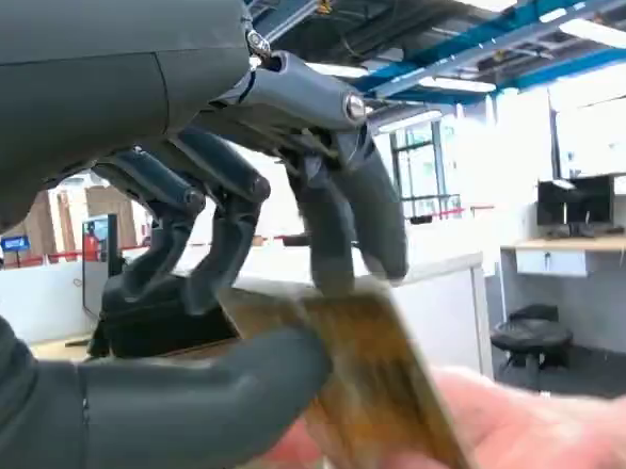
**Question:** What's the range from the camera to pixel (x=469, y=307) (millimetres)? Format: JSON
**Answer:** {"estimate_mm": 424}

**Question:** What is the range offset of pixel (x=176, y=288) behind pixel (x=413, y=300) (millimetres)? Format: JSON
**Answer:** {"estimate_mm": 327}

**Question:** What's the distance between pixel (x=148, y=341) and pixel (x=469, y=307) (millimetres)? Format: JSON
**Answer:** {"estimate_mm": 498}

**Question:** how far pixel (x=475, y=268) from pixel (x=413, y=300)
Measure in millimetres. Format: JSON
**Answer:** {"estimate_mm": 80}

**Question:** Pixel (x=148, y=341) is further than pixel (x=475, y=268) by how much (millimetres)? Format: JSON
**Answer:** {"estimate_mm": 279}

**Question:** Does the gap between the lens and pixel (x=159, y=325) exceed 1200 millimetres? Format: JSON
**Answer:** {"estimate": false}

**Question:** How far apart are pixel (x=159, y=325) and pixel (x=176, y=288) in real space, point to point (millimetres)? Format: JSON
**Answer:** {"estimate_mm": 63}

